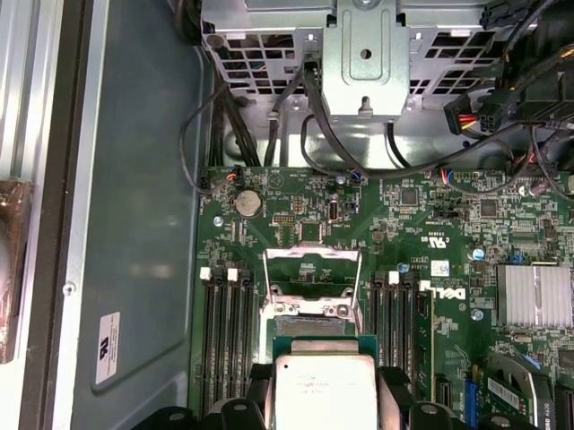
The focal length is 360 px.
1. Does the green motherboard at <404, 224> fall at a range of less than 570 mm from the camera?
yes
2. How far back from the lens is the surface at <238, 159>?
300 mm
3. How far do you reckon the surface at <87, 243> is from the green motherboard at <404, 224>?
212 mm
